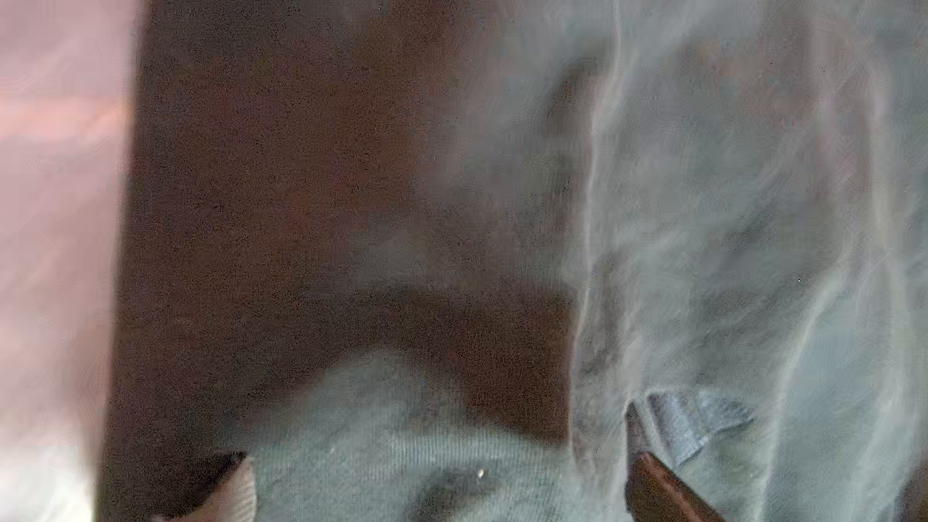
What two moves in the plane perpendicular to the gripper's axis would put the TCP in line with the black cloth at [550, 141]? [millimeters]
Move 31 millimeters right and 61 millimeters up.
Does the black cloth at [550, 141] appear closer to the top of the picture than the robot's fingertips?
Yes.
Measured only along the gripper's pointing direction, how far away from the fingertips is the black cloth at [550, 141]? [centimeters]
The black cloth at [550, 141]: 4.9 centimeters.
